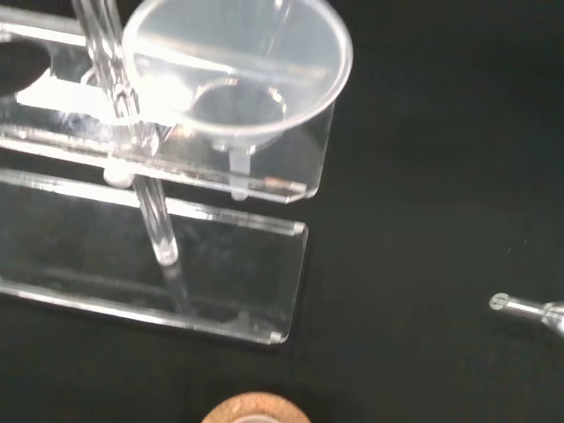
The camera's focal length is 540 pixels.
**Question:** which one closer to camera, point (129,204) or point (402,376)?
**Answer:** point (402,376)

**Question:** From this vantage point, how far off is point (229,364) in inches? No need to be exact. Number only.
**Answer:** 14

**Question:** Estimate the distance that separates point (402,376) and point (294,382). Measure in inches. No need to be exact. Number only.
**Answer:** 3

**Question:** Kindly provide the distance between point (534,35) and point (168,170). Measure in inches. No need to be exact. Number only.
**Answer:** 19

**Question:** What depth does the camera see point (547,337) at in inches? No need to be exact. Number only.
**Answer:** 15

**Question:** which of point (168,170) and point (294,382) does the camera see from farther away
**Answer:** point (294,382)

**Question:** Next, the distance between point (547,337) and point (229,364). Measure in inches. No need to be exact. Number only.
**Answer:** 9

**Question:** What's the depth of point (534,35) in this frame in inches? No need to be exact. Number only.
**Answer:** 22

